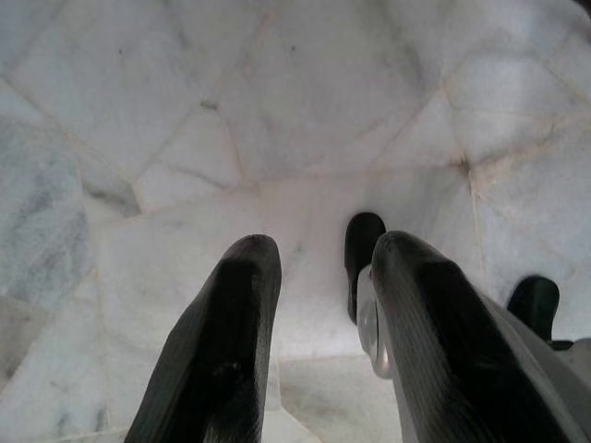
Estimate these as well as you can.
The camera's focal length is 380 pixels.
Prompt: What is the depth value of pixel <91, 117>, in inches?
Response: about 27.8 inches

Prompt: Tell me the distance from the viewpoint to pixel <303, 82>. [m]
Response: about 0.682 meters

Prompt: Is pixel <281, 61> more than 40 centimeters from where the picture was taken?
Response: yes

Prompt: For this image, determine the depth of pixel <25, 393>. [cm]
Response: about 72.0 centimeters

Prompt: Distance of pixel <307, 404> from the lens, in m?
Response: about 0.683 meters

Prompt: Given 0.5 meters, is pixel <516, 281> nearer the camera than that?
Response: no

